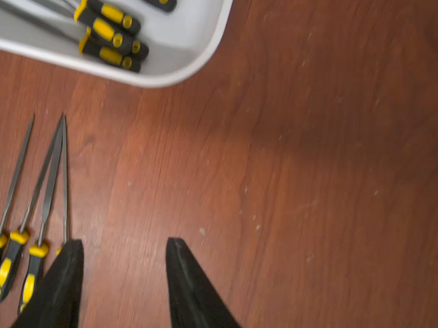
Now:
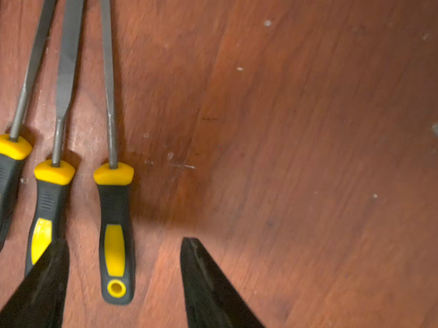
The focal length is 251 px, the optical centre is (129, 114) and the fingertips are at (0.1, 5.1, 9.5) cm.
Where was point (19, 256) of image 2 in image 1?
[15, 301]
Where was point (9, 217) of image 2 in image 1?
[14, 276]
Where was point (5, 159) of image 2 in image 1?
[16, 243]
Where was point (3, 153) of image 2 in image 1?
[15, 239]
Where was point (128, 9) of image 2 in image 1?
[75, 175]
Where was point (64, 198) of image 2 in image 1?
[42, 264]
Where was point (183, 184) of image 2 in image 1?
[99, 259]
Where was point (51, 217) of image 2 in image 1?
[35, 274]
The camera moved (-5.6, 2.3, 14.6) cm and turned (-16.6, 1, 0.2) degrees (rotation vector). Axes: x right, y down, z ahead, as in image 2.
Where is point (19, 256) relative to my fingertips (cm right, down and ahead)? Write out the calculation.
In image 1: (15, 301)
Lens distortion: small, but non-square pixels can throw off triangulation
Depth ~ 13.4 cm
Right of the camera ~ -5.9 cm
Down from the camera ~ 7.1 cm
From the fingertips = (right, down, depth) - fingertips = (-5.9, 7.1, 13.4) - (0.1, 5.1, 9.5) = (-6.0, 2.0, 3.9) cm
Between the fingers? no
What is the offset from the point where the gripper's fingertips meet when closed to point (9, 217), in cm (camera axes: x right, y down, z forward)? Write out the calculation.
In image 1: (14, 276)
Lens distortion: small, but non-square pixels can throw off triangulation
Depth ~ 12.4 cm
Right of the camera ~ -5.9 cm
Down from the camera ~ 4.8 cm
From the fingertips = (right, down, depth) - fingertips = (-5.9, 4.8, 12.4) - (0.1, 5.1, 9.5) = (-6.0, -0.3, 2.9) cm
Between the fingers? no
